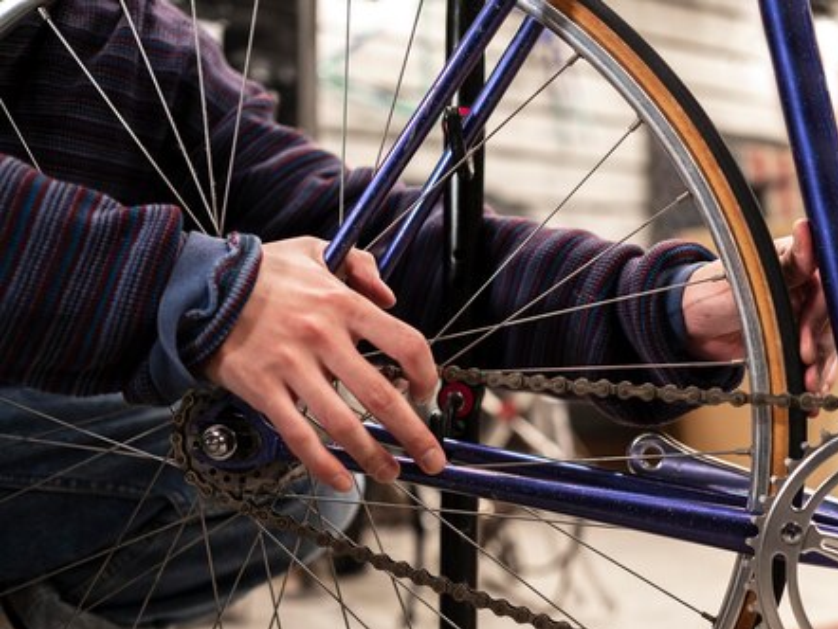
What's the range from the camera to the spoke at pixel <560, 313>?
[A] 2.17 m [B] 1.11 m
B
